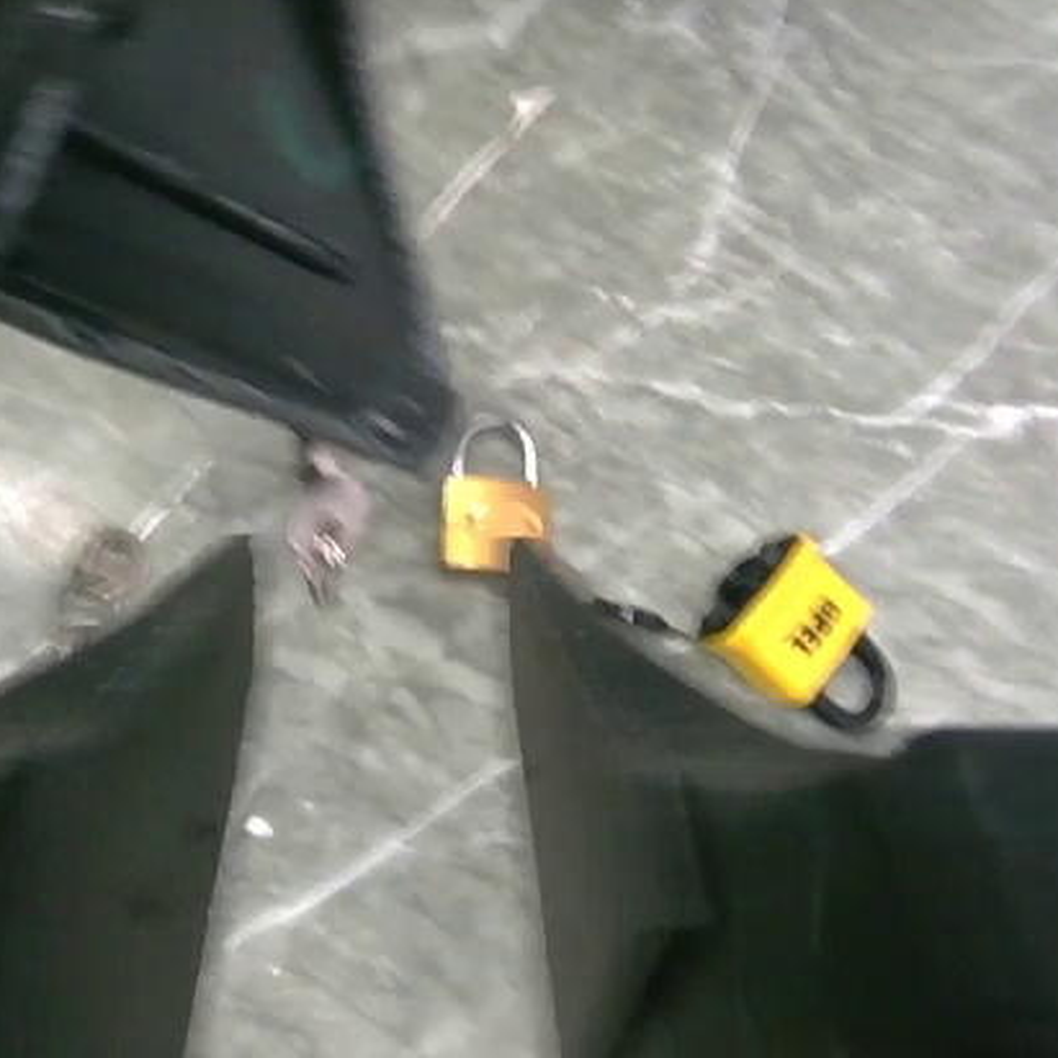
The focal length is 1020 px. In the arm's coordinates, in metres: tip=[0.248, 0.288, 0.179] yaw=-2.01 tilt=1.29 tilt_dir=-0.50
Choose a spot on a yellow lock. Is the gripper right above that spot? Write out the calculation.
Yellow lock: at (788, 621)
Where the gripper would land: (288, 722)
Error right in the image ≈ 0.156 m
Error up in the image ≈ 0.032 m
Image right, in the arm's axes = (cos(yaw), sin(yaw)) = (cos(-2.01), sin(-2.01)) = (-0.425, -0.905)
Image up, in the arm's axes = (-sin(yaw), cos(yaw)) = (0.905, -0.425)
Move = error right * image right + error up * image up = 0.156 * (-0.425, -0.905) + 0.032 * (0.905, -0.425) = (-0.037, -0.155) m
New position = tip + move = (0.248, 0.288) + (-0.037, -0.155) = (0.211, 0.133) m
Distance to move = sqrt((-0.037)^2 + (-0.155)^2) = 0.159 m
Lined up (within 0.02 m)? 0.159 >= 0.02, so no
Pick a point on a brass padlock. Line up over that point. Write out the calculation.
Brass padlock: at (490, 510)
Where the gripper would land: (288, 722)
Error right in the image ≈ 0.062 m
Error up in the image ≈ 0.068 m
Image right, in the arm's axes = (cos(yaw), sin(yaw)) = (cos(-2.01), sin(-2.01)) = (-0.425, -0.905)
Image up, in the arm's axes = (-sin(yaw), cos(yaw)) = (0.905, -0.425)
Move = error right * image right + error up * image up = 0.062 * (-0.425, -0.905) + 0.068 * (0.905, -0.425) = (0.035, -0.085) m
New position = tip + move = (0.248, 0.288) + (0.035, -0.085) = (0.283, 0.203) m
Distance to move = sqrt(0.035^2 + (-0.085)^2) = 0.092 m
Lined up already (within 0.02 m)? 0.092 >= 0.02, so no
